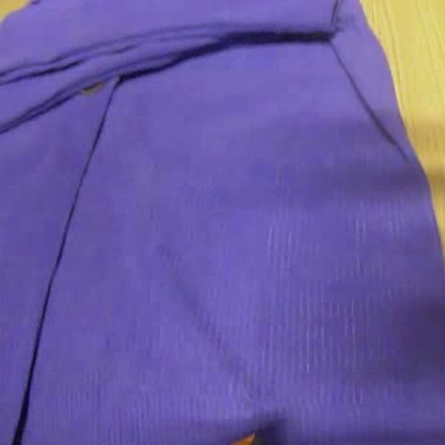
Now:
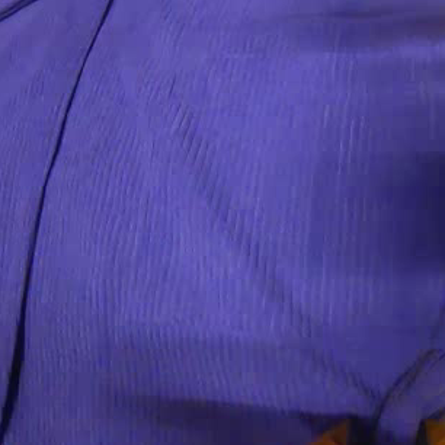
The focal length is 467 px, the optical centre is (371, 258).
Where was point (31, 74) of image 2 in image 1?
[35, 187]
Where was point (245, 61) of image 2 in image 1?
[208, 191]
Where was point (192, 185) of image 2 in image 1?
[170, 289]
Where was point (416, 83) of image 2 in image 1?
[338, 207]
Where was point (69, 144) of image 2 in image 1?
[70, 251]
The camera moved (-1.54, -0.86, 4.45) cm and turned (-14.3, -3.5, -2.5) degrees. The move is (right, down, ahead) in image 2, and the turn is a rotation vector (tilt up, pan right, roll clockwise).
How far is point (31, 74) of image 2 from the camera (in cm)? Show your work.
Same point in image 1: (35, 187)
Lens distortion: too large to triangulate
Depth ≈ 15.4 cm
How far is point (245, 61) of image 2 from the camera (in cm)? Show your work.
Same point in image 1: (208, 191)
Lens distortion: too large to triangulate
Depth ≈ 15.1 cm
